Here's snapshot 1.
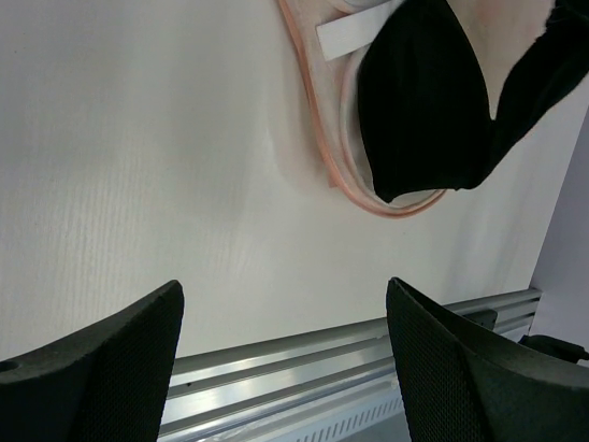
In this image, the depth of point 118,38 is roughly 0.209 meters.
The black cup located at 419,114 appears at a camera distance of 0.308 meters.
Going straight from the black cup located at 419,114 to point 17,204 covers 0.258 meters.
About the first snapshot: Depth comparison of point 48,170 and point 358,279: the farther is point 358,279.
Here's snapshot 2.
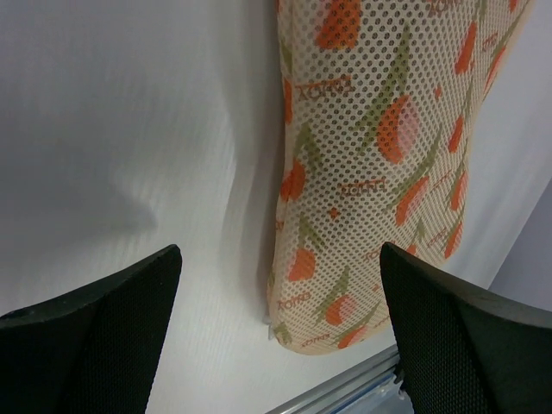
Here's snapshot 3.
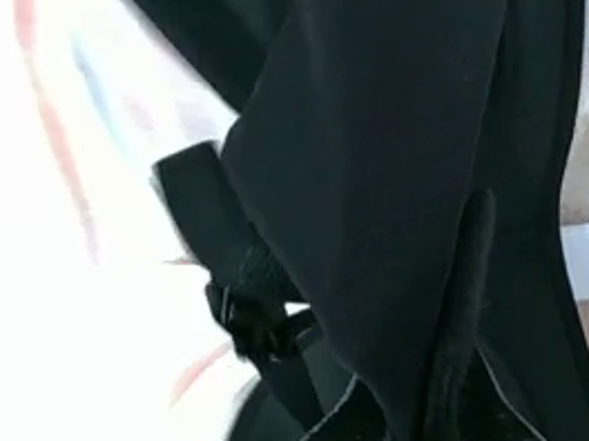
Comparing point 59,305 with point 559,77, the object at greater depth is point 59,305.
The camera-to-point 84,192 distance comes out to 0.268 meters.
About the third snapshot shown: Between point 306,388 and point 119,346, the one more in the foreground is point 306,388.
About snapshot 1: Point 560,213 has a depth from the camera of 0.749 meters.
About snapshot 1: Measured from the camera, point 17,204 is 0.198 meters away.
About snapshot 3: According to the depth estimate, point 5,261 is 0.286 meters from the camera.
